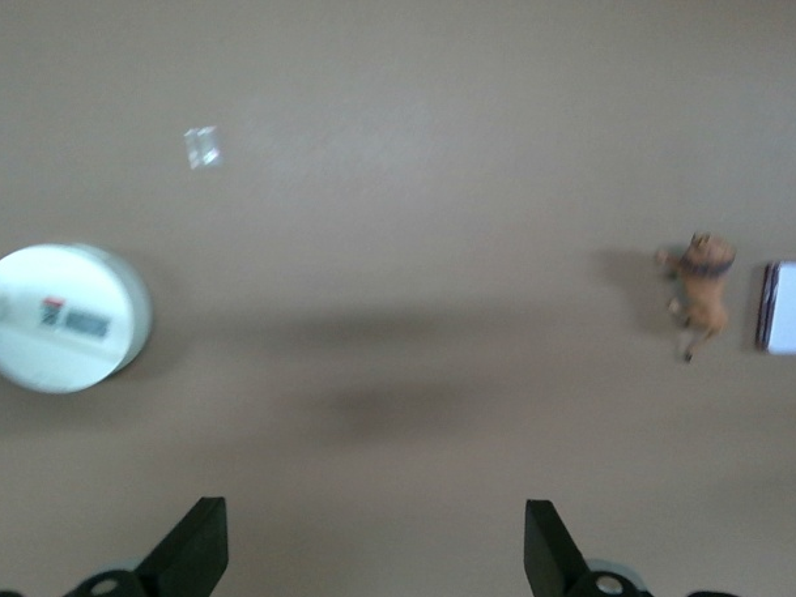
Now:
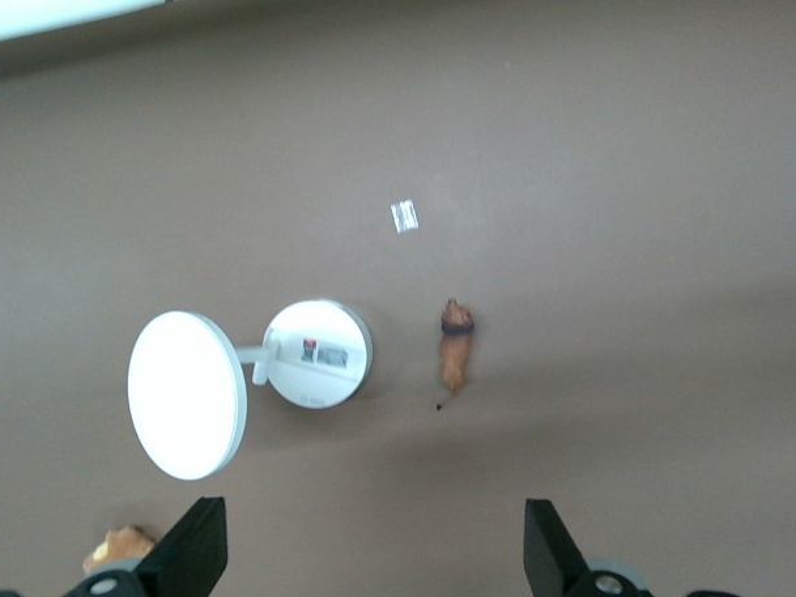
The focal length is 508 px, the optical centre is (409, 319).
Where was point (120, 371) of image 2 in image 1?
out of view
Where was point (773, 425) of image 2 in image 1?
[604, 440]
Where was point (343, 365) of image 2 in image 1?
[101, 335]
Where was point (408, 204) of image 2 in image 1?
[209, 132]
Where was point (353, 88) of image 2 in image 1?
out of view
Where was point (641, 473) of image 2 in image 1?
[463, 485]
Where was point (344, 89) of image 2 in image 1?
out of view
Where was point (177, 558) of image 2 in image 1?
on the gripper
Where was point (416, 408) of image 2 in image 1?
[204, 396]
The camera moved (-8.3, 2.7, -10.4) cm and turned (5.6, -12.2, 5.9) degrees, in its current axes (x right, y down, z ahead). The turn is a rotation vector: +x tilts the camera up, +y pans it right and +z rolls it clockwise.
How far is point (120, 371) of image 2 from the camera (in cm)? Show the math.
In image 1: out of view, so can't triangulate
Depth ≈ 60.8 cm
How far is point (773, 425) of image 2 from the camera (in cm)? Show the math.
In image 1: (604, 440)
Lens distortion: small
Corrected for the turn = (604, 440) rotated by (-5.6, 12.2, -5.9) degrees = (766, 482)
Disparity in y = 482 − 425 = 57 px
Pixels from centre = 482 − 319 = 163 px
Depth = (focal length × move down − pixels from centre × move ahead) ÷ disparity = (508 × 2.7 − 163 × (-10.4)) ÷ 57 = (1371.6 − (-1695.2)) ÷ 57 = 3066.8 ÷ 57 = 53.8 cm
